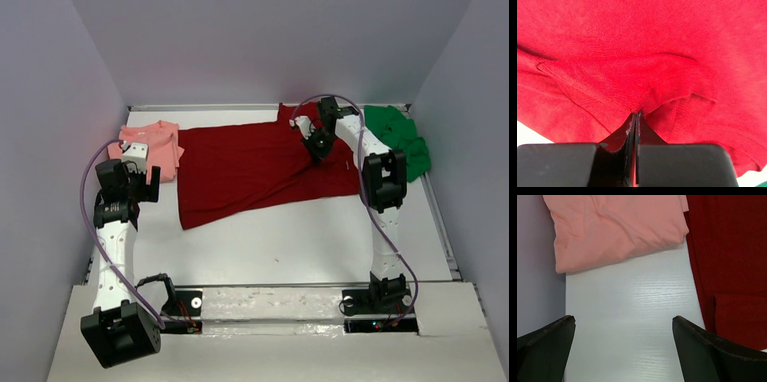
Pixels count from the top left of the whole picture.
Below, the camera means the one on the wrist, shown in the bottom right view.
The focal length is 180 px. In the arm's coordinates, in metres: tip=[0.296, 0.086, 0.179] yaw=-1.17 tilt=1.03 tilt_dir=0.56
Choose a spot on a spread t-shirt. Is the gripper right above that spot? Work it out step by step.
Spread t-shirt: pixel (739, 278)
Where the gripper would land: (651, 318)
Gap right in the picture ≈ 0.138 m
Gap up in the picture ≈ 0.062 m
Picture right, in the arm's axes = (cos(yaw), sin(yaw)) = (cos(-1.17), sin(-1.17)) = (0.390, -0.921)
Picture up, in the arm's axes = (-sin(yaw), cos(yaw)) = (0.921, 0.390)
Move = gap right × picture right + gap up × picture up = 0.138 × (0.390, -0.921) + 0.062 × (0.921, 0.390) = (0.111, -0.103) m
New position = tip + move = (0.296, 0.086) + (0.111, -0.103) = (0.407, -0.017) m
Length of the move = √(0.111² + (-0.103)²) = 0.151 m
Lined up (within 0.02 m)? 0.151 ≥ 0.02, so no
